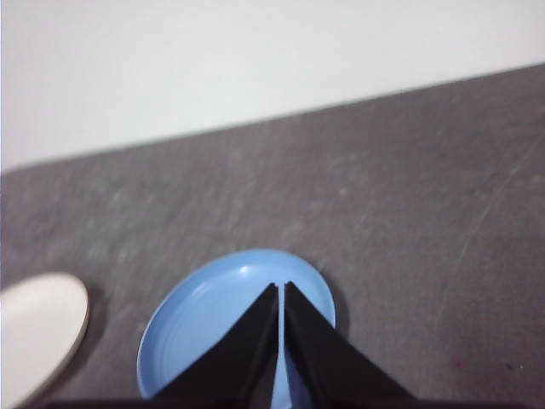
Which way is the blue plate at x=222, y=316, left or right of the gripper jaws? Confirmed: left.
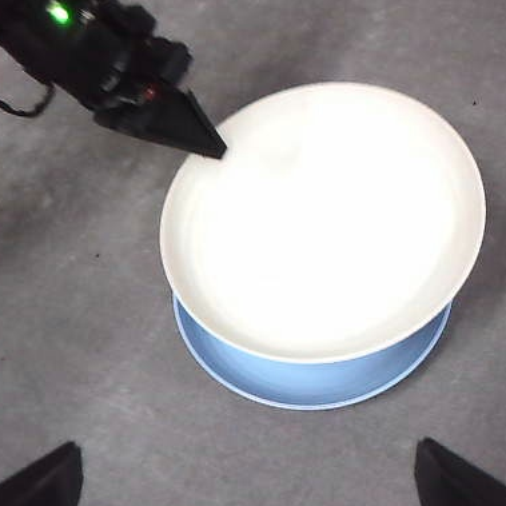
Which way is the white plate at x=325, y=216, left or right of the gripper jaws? Confirmed: right.
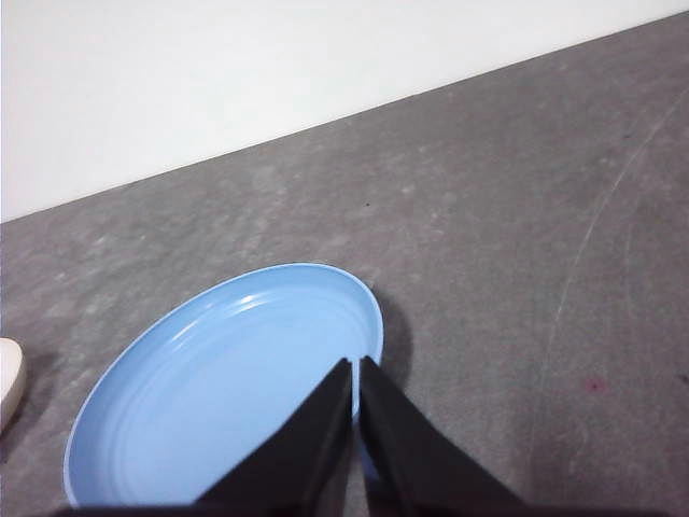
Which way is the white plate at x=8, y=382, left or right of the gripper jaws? Confirmed: left.
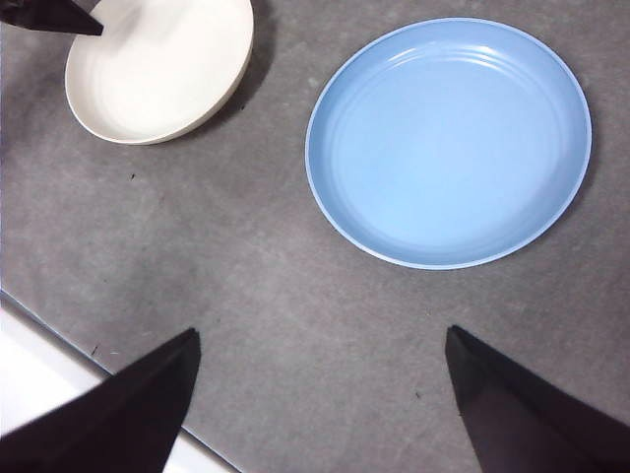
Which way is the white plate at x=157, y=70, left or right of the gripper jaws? Confirmed: left.
